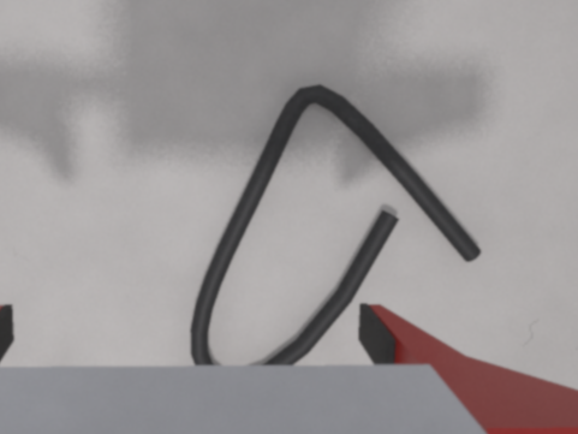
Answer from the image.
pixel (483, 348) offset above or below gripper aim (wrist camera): Down by 0.04 meters
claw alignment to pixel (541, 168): Right by 0.12 meters and up by 0.03 meters
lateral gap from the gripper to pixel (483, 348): Right by 0.11 meters
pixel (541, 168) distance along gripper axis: 0.07 meters
